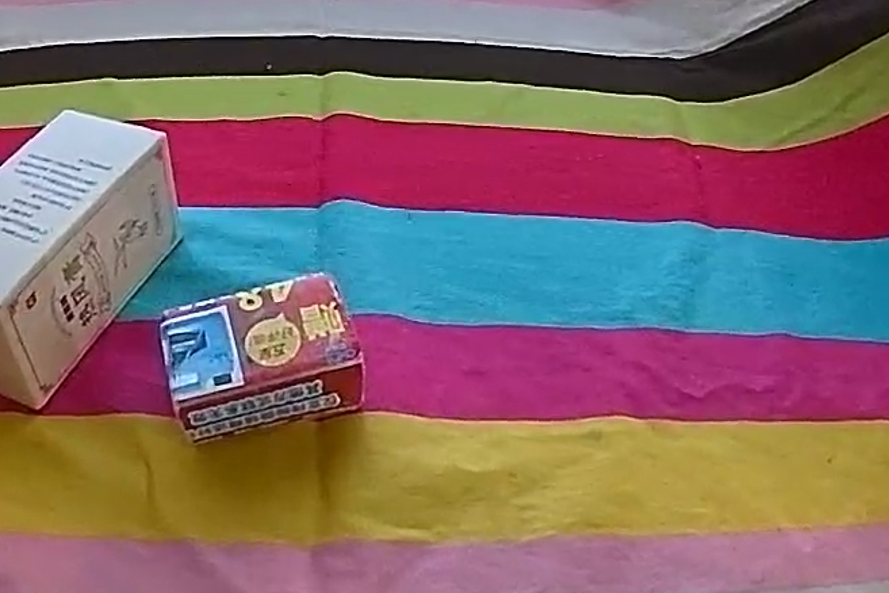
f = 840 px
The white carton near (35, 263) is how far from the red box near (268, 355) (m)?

I'd say 0.079 m.

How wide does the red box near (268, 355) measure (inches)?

Looks like 2.3 in.

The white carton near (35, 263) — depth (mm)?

I'd say 238 mm.

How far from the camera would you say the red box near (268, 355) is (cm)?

It's about 24.7 cm away.

